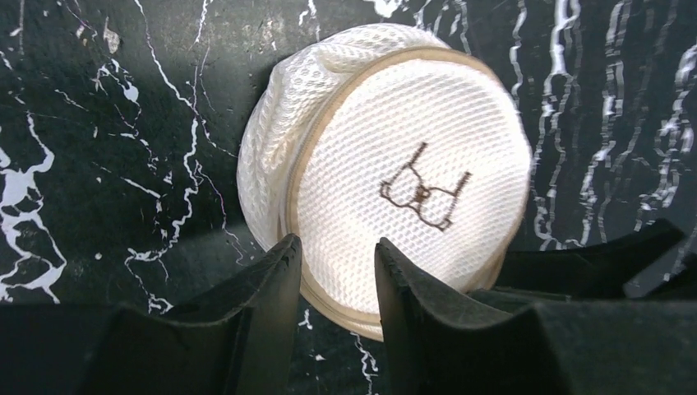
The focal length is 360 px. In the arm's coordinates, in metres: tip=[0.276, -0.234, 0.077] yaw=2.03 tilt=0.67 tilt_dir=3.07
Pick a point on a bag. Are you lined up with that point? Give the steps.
Bag: pixel (411, 164)
Going straight down, the gripper lands at: (312, 217)
Offset right in the image ≈ 0.057 m
Offset up in the image ≈ 0.023 m
Image right, in the arm's axes = (cos(yaw), sin(yaw)) = (cos(2.03), sin(2.03)) = (-0.443, 0.896)
Image up, in the arm's axes = (-sin(yaw), cos(yaw)) = (-0.896, -0.443)
Move = offset right * image right + offset up * image up = 0.057 * (-0.443, 0.896) + 0.023 * (-0.896, -0.443) = (-0.046, 0.041) m
Target = tip + move = (0.276, -0.234) + (-0.046, 0.041) = (0.230, -0.193) m
Length of the move = sqrt((-0.046)^2 + 0.041^2) = 0.062 m
Lined up (within 0.02 m)? 0.062 >= 0.02, so no
